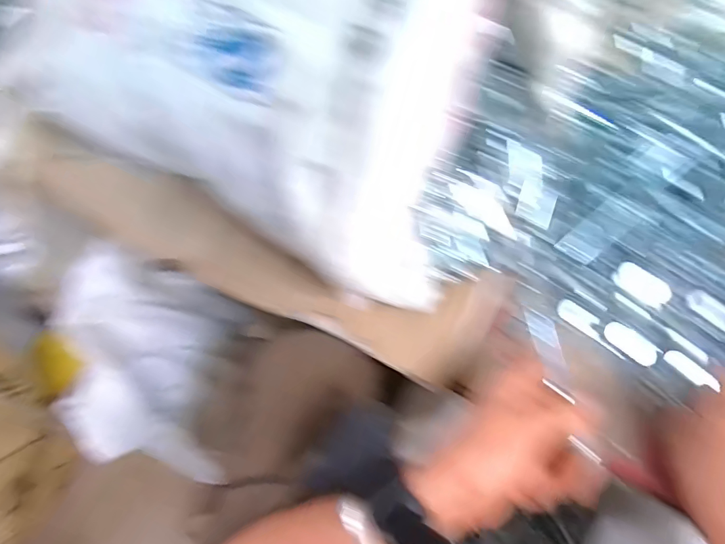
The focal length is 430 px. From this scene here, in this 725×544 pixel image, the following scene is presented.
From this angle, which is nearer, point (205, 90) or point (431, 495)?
point (431, 495)

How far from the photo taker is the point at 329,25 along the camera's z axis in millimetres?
339

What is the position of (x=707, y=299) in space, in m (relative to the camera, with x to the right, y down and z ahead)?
(0.296, 0.023, 0.367)

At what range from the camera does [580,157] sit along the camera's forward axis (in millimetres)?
426

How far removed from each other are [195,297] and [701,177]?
2.042 ft

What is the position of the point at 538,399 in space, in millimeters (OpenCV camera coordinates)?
(121, 87, 294)

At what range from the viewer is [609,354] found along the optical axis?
377 millimetres

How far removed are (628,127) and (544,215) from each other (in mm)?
122

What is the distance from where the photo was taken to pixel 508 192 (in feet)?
1.375

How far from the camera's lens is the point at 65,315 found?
1.862 feet

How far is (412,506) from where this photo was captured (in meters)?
0.282

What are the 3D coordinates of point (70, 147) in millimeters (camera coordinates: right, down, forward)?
(-373, -159, 547)

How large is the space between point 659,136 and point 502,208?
16.9 cm

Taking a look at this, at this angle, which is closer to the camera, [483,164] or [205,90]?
[205,90]

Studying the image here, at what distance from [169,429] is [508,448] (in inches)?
19.59

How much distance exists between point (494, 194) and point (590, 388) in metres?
0.194

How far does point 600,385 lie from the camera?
365 mm

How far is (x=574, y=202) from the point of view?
0.417 m

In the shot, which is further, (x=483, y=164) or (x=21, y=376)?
(x=21, y=376)

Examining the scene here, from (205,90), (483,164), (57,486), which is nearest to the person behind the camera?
(205,90)

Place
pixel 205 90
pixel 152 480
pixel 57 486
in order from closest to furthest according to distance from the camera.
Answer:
1. pixel 205 90
2. pixel 57 486
3. pixel 152 480

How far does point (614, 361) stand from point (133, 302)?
0.585 meters

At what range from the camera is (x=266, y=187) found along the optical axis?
13.38 inches
